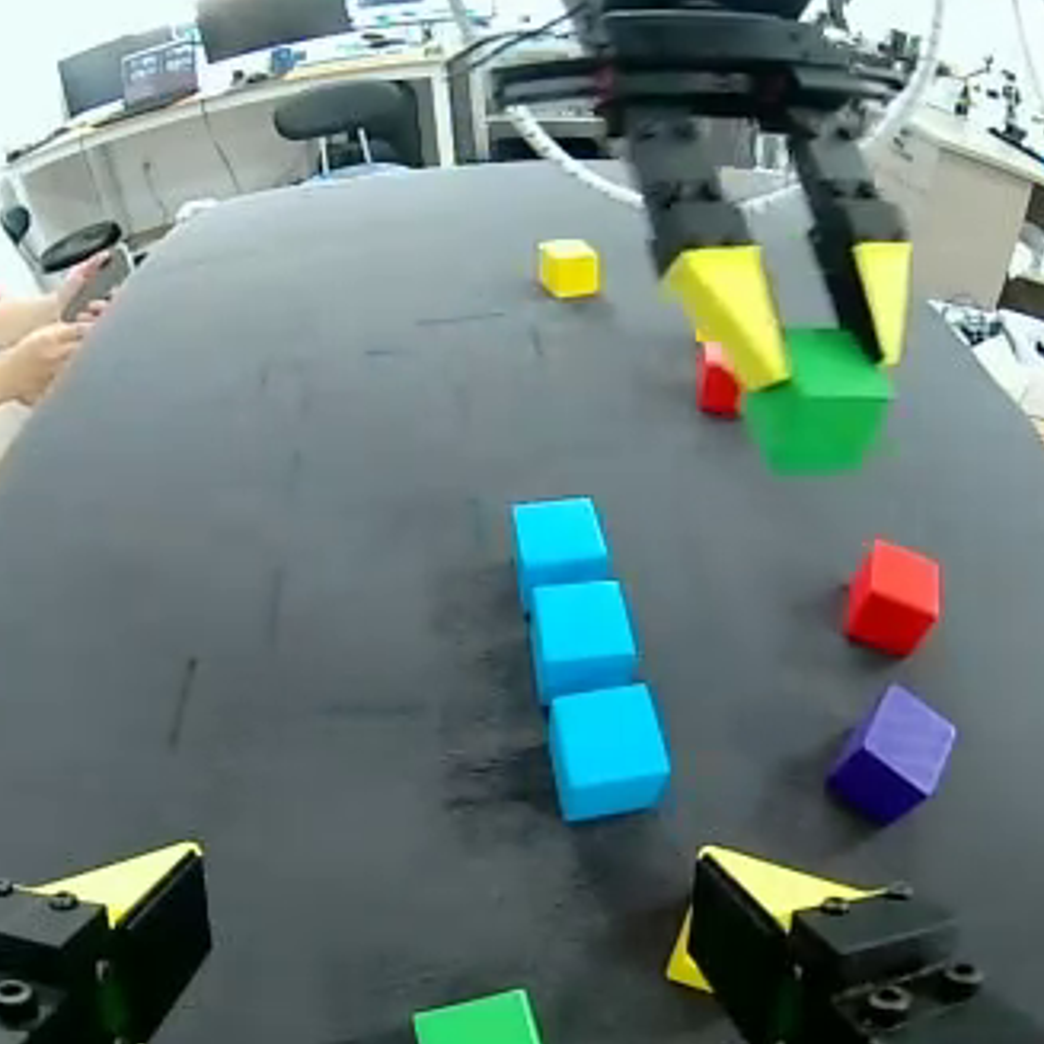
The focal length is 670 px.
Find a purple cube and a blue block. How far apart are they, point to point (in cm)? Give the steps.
Purple cube: at (895, 758), depth ≈ 17.3 cm
Blue block: at (611, 758), depth ≈ 18.7 cm
Gap in the image plane ≈ 9.3 cm
Depth gap = 18.7 - 17.3 = 1.4 cm
Distance = sqrt(gap in the image plane^2 + depth gap^2) = sqrt(9.3^2 + 1.4^2) = 9.4 cm
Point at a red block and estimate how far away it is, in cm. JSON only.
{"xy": [895, 598], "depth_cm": 20.9}
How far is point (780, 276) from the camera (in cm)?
41.7
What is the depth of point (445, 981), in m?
0.179
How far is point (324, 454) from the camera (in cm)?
32.4
